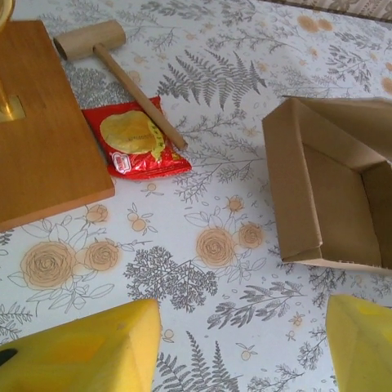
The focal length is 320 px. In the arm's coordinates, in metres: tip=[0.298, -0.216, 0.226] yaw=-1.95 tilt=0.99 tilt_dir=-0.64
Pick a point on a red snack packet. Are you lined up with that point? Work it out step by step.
Red snack packet: pixel (137, 138)
Going straight down, the gripper lands at: (152, 347)
Error right in the image: about -0.039 m
Error up in the image: about 0.182 m
Image right, in the arm's axes = (cos(yaw), sin(yaw)) = (cos(-1.95), sin(-1.95)) = (-0.370, -0.929)
Image up, in the arm's axes = (-sin(yaw), cos(yaw)) = (0.929, -0.370)
Move = error right * image right + error up * image up = -0.039 * (-0.370, -0.929) + 0.182 * (0.929, -0.370) = (0.184, -0.031) m
New position = tip + move = (0.298, -0.216) + (0.184, -0.031) = (0.482, -0.247) m
Length of the move = sqrt(0.184^2 + (-0.031)^2) = 0.187 m
Lined up (within 0.02 m)? 0.187 >= 0.02, so no
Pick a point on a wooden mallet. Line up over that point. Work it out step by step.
Wooden mallet: pixel (93, 40)
Going straight down, the gripper lands at: (152, 347)
Error right in the image: about -0.104 m
Error up in the image: about 0.298 m
Image right, in the arm's axes = (cos(yaw), sin(yaw)) = (cos(-1.95), sin(-1.95)) = (-0.370, -0.929)
Image up, in the arm's axes = (-sin(yaw), cos(yaw)) = (0.929, -0.370)
Move = error right * image right + error up * image up = -0.104 * (-0.370, -0.929) + 0.298 * (0.929, -0.370) = (0.315, -0.014) m
New position = tip + move = (0.298, -0.216) + (0.315, -0.014) = (0.613, -0.230) m
Length of the move = sqrt(0.315^2 + (-0.014)^2) = 0.315 m
Lined up already (within 0.02 m)? 0.315 >= 0.02, so no
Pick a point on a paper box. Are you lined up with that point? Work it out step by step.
Paper box: pixel (341, 204)
Going straight down, the gripper lands at: (152, 347)
Error right in the image: about 0.196 m
Error up in the image: about 0.152 m
Image right, in the arm's axes = (cos(yaw), sin(yaw)) = (cos(-1.95), sin(-1.95)) = (-0.370, -0.929)
Image up, in the arm's axes = (-sin(yaw), cos(yaw)) = (0.929, -0.370)
Move = error right * image right + error up * image up = 0.196 * (-0.370, -0.929) + 0.152 * (0.929, -0.370) = (0.069, -0.238) m
New position = tip + move = (0.298, -0.216) + (0.069, -0.238) = (0.367, -0.454) m
Length of the move = sqrt(0.069^2 + (-0.238)^2) = 0.248 m
Lined up (within 0.02 m)? 0.248 >= 0.02, so no
